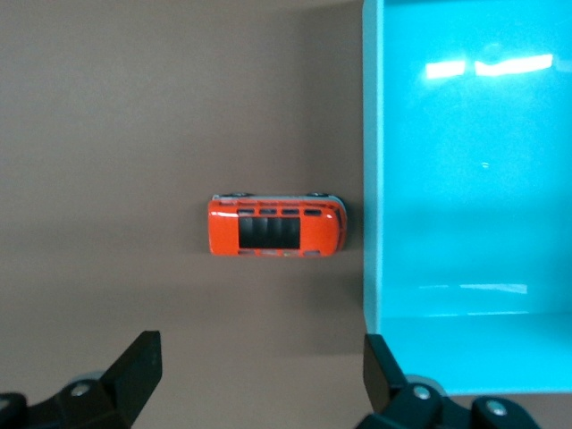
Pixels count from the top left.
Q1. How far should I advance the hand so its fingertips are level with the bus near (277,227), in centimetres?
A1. I'd say 12.1cm.

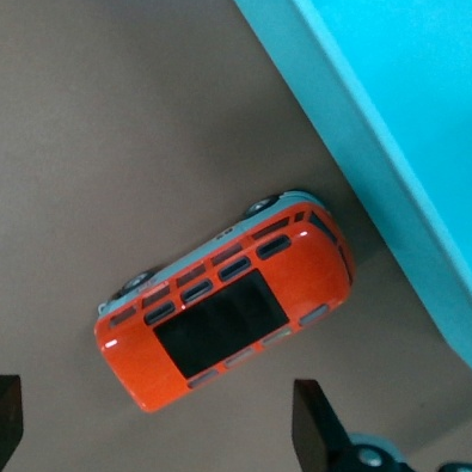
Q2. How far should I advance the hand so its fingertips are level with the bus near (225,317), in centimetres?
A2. I'd say 2.8cm.

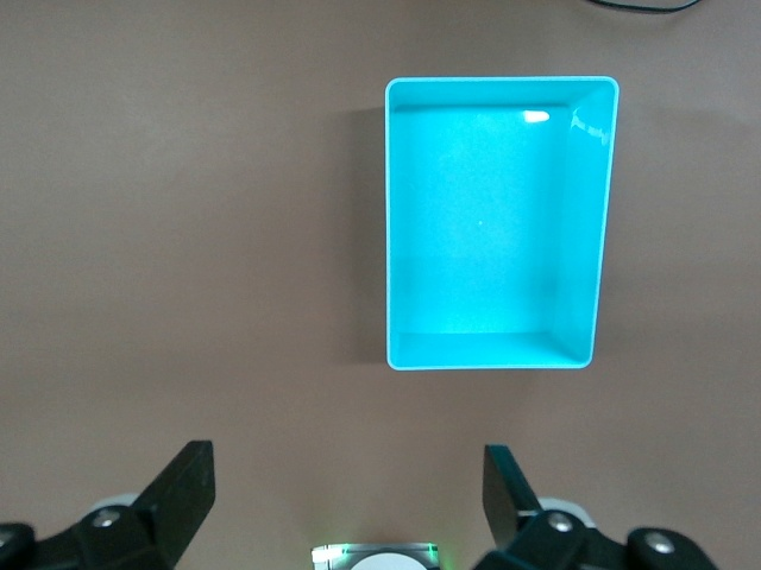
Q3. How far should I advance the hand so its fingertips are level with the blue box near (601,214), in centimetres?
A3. I'd say 35.1cm.

